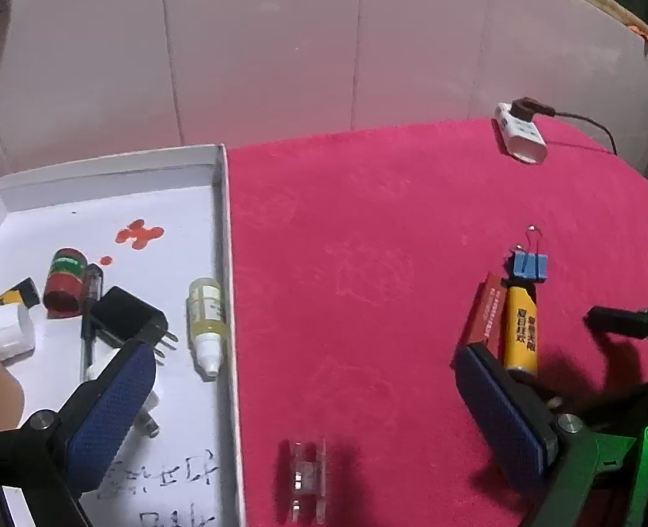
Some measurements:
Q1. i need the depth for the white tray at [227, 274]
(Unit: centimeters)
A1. about 19.8 cm

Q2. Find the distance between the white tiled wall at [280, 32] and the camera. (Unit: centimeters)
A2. about 30.1 cm

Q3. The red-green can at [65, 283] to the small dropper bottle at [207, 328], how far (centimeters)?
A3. about 10.3 cm

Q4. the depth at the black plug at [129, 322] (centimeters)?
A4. about 18.4 cm

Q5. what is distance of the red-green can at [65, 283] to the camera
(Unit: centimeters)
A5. about 18.9 cm

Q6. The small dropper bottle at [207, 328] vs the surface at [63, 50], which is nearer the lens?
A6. the small dropper bottle at [207, 328]

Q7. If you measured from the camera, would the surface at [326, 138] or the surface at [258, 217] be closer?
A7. the surface at [258, 217]

